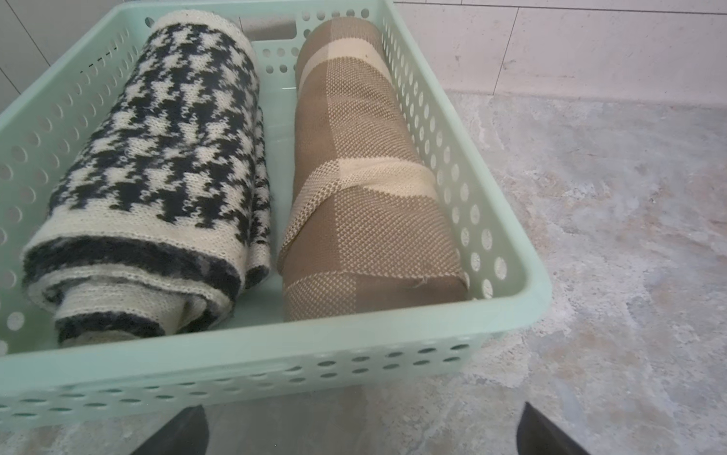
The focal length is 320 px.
range to the tan checked scarf @ 362,154 (centimetres):
17.9
distance from camera to the point at 659,235 (centimetres):
22.6
depth at the black-and-white houndstooth scarf @ 161,150 (centimetres):
17.7
3D distance between the point at 472,330 and the tan checked scarf @ 362,154 (centimetres):
10.8
range the point at 623,392 to the point at 659,235 (centimetres):
12.3
Euclidean distance the point at 58,212 to the black-and-white houndstooth scarf @ 161,150 (centimetres):
5.3
closer one (the point at 58,212, the point at 698,264):
point at 58,212
